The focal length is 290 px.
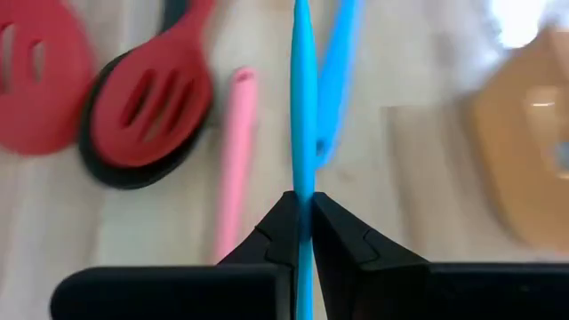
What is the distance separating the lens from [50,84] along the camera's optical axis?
163 mm

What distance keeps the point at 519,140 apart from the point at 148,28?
0.822 ft

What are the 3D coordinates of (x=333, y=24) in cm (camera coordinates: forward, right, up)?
(20.5, 3.6, 9.7)

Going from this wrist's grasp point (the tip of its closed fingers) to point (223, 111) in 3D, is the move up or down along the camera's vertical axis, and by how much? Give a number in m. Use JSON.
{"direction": "up", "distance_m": 0.050}

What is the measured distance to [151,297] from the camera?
3.4 centimetres

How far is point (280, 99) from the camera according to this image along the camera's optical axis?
0.188 m

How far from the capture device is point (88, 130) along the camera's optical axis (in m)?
0.167

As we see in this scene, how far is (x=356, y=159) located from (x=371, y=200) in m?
0.027

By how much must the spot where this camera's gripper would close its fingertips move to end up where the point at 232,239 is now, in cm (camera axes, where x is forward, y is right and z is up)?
(5.1, -3.9, -2.6)

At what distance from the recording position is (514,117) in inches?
6.42

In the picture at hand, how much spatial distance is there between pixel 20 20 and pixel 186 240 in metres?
0.153

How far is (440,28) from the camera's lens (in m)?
0.220

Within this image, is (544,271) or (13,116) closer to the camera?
(544,271)

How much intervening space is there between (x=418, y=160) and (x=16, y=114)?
0.240m

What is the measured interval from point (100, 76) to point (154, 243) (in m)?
0.109

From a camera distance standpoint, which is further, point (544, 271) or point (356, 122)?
point (356, 122)

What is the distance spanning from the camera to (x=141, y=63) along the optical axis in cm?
17.7

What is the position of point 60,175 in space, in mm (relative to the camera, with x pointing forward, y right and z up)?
(175, -136, -9)

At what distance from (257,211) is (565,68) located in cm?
16.6

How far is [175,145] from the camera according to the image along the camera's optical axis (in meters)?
0.162

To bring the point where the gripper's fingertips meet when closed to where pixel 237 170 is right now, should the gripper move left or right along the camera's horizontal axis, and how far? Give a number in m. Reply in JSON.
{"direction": "left", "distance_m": 0.037}

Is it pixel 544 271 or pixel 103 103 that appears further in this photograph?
pixel 103 103

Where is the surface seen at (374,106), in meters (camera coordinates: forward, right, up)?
(0.194, 0.062, 0.036)

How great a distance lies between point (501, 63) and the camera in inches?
8.52

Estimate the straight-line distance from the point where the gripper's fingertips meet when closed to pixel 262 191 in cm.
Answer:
6.5
